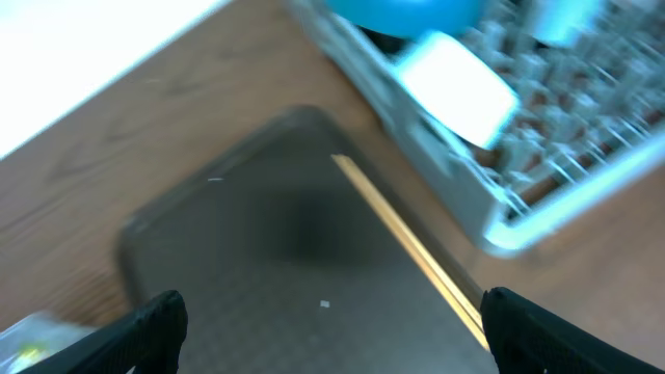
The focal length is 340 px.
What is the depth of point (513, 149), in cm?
33.4
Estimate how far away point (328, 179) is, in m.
0.38
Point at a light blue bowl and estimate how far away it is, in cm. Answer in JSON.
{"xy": [400, 19], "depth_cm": 31.9}
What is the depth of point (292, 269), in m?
0.35
